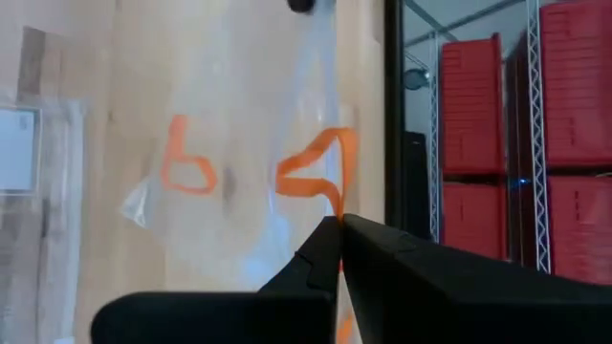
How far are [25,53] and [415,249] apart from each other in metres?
0.236

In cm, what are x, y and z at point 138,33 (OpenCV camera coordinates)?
(-12.1, -10.0, 22.0)

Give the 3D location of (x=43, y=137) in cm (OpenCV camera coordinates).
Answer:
(-15.7, -2.2, 18.2)

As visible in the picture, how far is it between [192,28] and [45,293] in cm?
20.8

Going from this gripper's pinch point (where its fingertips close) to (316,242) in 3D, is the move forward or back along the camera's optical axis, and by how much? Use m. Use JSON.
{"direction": "back", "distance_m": 0.028}

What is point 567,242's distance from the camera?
0.880 metres

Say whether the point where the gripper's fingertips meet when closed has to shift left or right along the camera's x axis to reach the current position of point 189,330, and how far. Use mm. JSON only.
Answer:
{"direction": "left", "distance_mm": 25}

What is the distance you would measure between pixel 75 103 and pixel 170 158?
66 millimetres

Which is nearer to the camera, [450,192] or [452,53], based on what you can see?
[450,192]

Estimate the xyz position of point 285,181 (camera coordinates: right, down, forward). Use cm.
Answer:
(-2.1, 0.7, 29.3)

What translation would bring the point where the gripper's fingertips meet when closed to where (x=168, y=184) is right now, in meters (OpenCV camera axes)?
(-0.113, -0.011, 0.119)

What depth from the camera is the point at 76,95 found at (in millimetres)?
194

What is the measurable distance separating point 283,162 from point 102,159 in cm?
14.7

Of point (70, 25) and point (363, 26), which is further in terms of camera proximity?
point (363, 26)

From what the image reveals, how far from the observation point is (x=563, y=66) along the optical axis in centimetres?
95.8

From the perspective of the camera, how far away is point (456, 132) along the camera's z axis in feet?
3.900

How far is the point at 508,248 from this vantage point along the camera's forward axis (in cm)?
106.0

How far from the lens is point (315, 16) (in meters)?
0.340

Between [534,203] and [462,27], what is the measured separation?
2.405ft

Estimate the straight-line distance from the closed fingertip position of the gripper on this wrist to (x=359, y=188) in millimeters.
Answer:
268

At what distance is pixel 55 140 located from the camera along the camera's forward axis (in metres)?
0.186

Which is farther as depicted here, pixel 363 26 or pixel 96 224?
pixel 363 26

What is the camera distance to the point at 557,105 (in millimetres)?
945

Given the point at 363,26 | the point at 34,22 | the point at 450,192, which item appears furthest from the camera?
the point at 450,192

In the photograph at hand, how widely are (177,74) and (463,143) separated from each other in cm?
116.4

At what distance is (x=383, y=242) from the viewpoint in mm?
72

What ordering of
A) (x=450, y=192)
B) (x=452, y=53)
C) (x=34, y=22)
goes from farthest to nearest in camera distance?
(x=452, y=53) → (x=450, y=192) → (x=34, y=22)
